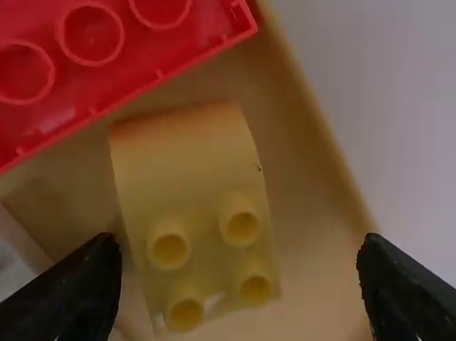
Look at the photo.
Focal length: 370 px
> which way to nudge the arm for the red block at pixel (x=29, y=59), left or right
Left
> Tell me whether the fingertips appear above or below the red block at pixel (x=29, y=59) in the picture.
Below
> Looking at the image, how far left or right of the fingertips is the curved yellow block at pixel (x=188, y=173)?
Left 11 mm
